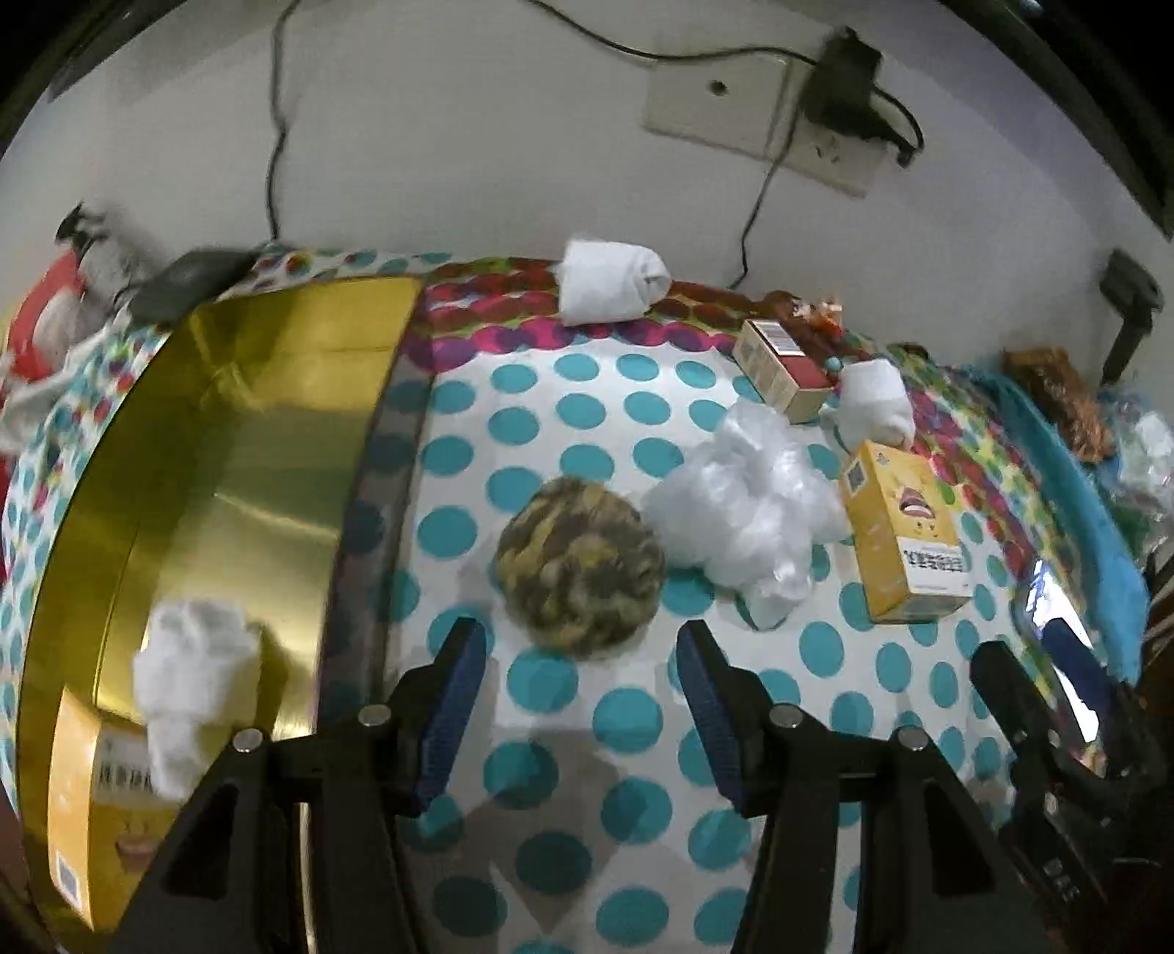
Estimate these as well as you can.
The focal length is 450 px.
Q1. How wide do my fingers need to spread to hold the camouflage ball?
A. 0.9 inches
B. 0.2 inches
C. 1.9 inches
D. 0.4 inches
A1. C.

Q2. Checking: how far is the camouflage ball from my camera right now?
A. 9.4 inches
B. 4.8 inches
A2. B.

Q3. How far do you reckon the gold tray near (218, 481) is from the camouflage ball near (580, 564)?
A. 7.4 inches
B. 4.8 inches
A3. A.

Q4. The small red-topped box near (776, 365) is how far from the camera?
A. 17.0 inches
B. 8.7 inches
C. 4.4 inches
A4. B.

